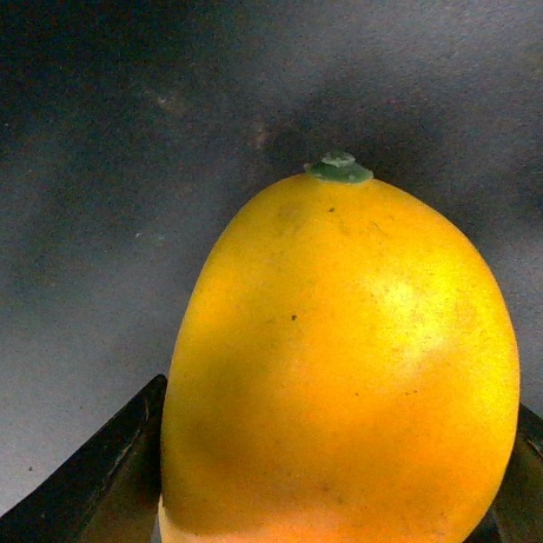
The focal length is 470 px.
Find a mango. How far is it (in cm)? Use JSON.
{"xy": [342, 377], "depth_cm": 6.6}
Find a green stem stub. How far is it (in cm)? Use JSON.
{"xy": [338, 169], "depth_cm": 7.8}
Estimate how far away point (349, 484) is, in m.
0.068
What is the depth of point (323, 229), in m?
0.069
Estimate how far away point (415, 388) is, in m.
0.067
